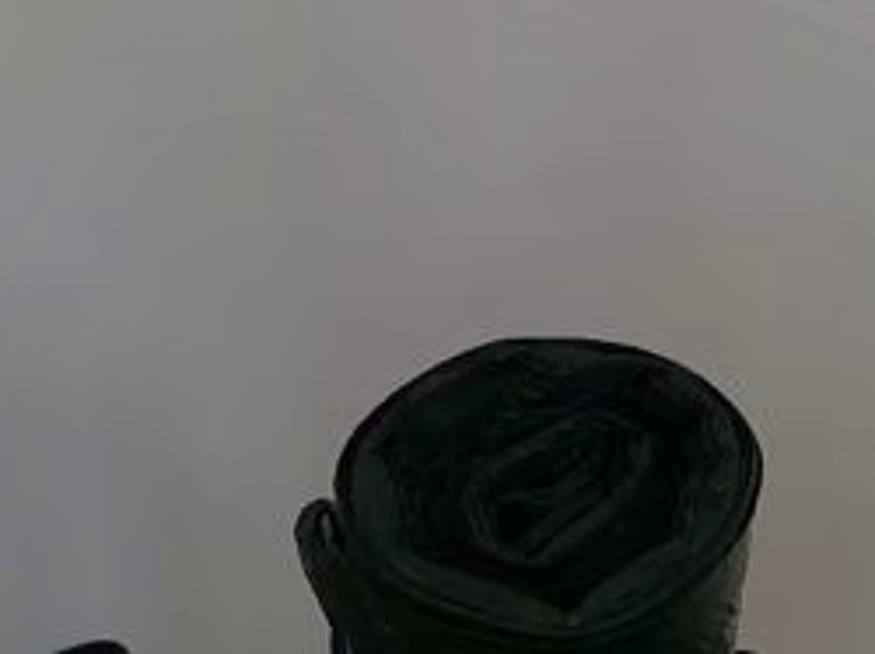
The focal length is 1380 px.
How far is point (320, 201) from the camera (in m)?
0.50
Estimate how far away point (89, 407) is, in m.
0.56
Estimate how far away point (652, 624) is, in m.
0.11
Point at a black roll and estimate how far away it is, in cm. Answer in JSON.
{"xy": [523, 554], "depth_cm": 12.2}
